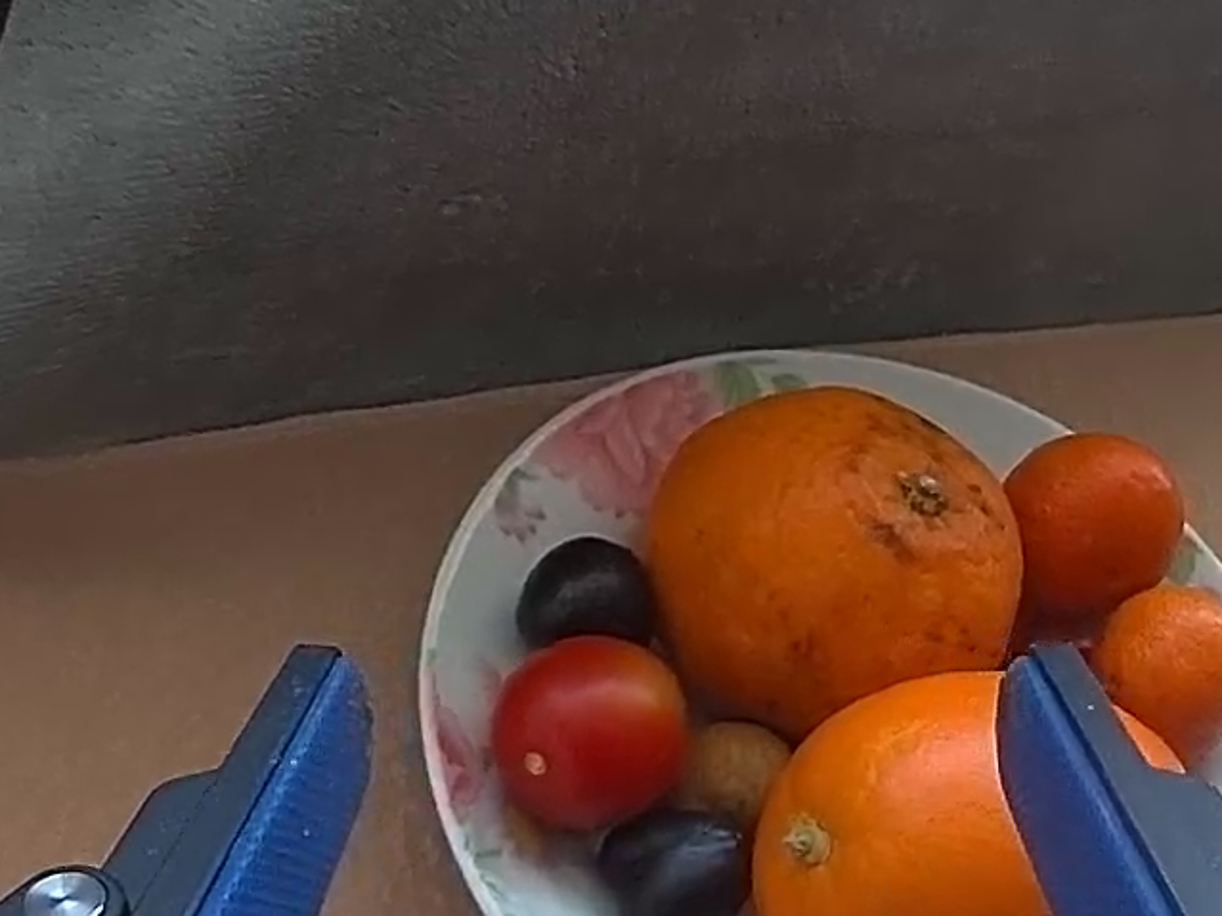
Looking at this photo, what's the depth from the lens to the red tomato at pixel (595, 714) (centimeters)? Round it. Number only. 18
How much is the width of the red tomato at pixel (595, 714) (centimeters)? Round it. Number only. 3
